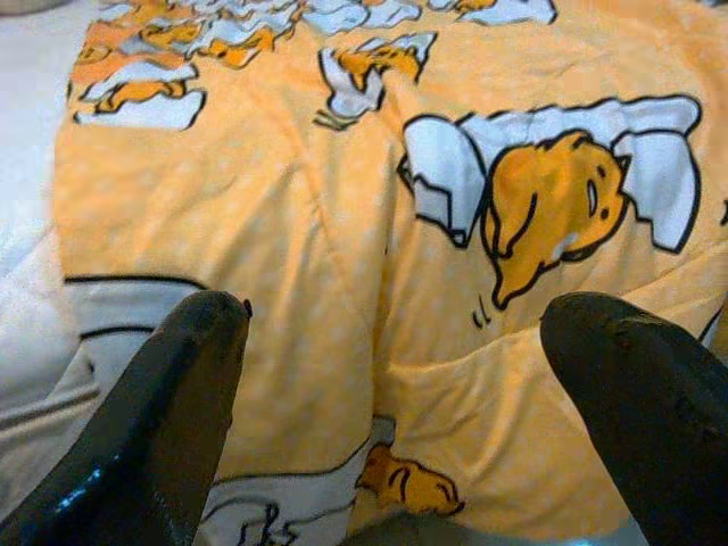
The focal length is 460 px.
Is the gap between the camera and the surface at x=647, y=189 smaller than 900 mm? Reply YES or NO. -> YES
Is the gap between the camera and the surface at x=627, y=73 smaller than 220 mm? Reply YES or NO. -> NO
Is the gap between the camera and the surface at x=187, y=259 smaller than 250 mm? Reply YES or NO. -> NO
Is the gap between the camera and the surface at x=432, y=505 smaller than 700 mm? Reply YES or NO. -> YES
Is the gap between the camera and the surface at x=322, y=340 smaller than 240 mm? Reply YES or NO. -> NO
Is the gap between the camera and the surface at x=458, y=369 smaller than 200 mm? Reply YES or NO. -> NO
